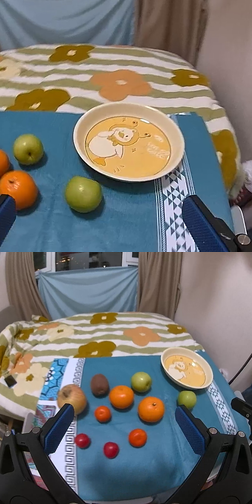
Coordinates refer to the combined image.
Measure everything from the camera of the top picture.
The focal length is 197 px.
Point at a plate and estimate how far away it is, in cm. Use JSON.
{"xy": [176, 134], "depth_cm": 35.5}
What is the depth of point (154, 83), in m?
0.90
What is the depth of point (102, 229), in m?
0.26
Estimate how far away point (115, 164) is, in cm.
33.7
